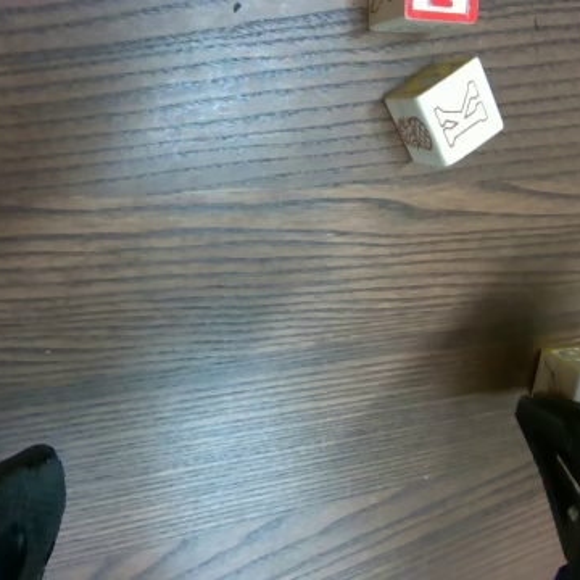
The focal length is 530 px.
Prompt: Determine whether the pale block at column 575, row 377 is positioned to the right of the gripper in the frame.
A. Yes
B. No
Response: A. Yes

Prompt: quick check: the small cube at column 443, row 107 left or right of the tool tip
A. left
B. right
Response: B. right

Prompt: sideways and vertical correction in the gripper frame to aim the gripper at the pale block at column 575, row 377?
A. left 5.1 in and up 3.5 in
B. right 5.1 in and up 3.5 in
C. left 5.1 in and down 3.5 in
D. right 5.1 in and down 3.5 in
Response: D. right 5.1 in and down 3.5 in

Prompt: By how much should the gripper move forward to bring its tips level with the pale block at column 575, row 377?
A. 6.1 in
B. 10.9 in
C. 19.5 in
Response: A. 6.1 in

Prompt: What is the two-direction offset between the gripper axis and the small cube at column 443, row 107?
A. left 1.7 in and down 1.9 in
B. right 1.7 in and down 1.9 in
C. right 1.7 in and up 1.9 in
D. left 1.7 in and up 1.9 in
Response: C. right 1.7 in and up 1.9 in

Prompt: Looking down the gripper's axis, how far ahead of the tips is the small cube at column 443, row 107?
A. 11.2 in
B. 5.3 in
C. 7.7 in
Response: B. 5.3 in

